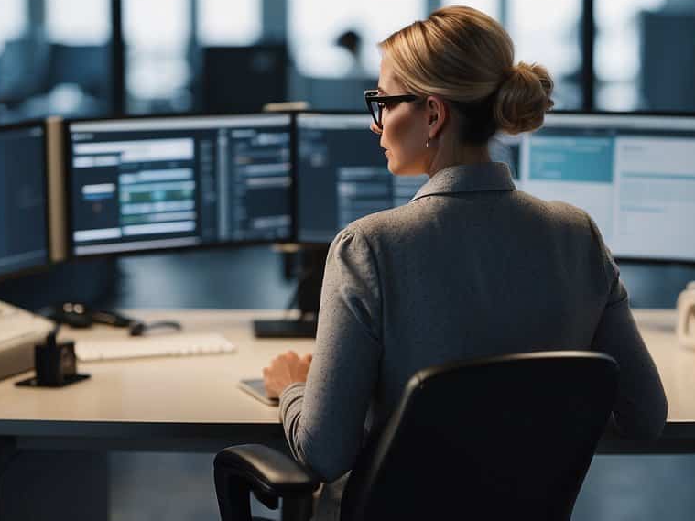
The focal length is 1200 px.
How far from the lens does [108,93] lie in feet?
19.4

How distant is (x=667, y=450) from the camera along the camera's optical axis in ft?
7.59

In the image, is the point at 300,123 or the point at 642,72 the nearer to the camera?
the point at 300,123

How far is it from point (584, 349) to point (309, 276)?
126 cm

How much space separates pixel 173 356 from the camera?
2.77 meters

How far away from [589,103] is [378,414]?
4.10m

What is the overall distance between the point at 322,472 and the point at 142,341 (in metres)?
1.19

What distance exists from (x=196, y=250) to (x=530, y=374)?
160 cm

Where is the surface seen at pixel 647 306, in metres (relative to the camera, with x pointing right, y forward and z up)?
(1.45, 5.75, -0.22)

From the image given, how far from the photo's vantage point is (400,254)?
5.66 feet

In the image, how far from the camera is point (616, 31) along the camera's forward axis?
18.6 ft

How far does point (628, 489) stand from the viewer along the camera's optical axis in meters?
4.16

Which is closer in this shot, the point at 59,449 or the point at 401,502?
the point at 401,502

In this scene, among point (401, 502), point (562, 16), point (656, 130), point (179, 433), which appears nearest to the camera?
point (401, 502)

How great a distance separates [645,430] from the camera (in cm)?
195

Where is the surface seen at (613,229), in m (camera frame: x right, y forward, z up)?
(0.66, 2.92, 0.08)

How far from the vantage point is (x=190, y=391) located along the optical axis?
245cm

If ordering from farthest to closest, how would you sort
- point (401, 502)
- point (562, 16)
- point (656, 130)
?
1. point (562, 16)
2. point (656, 130)
3. point (401, 502)

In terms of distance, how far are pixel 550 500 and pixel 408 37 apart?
2.38 feet

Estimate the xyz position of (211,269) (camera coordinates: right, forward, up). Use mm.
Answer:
(-847, 7538, -57)

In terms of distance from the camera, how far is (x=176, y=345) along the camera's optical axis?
2833mm

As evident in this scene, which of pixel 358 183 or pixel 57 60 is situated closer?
pixel 358 183

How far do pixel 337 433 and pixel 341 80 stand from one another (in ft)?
13.1
